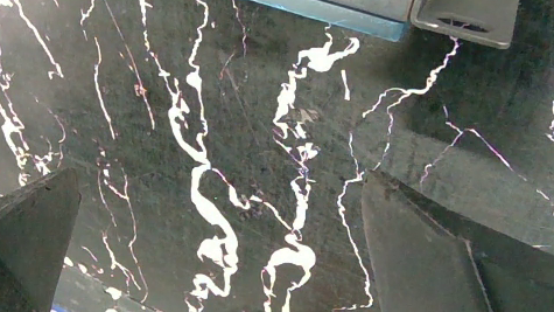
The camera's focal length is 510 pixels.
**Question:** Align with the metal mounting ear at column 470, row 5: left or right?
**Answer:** right

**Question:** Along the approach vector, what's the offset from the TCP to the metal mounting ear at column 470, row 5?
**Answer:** 1 cm

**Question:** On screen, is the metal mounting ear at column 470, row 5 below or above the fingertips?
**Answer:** above

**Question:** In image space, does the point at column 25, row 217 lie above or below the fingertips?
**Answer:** below

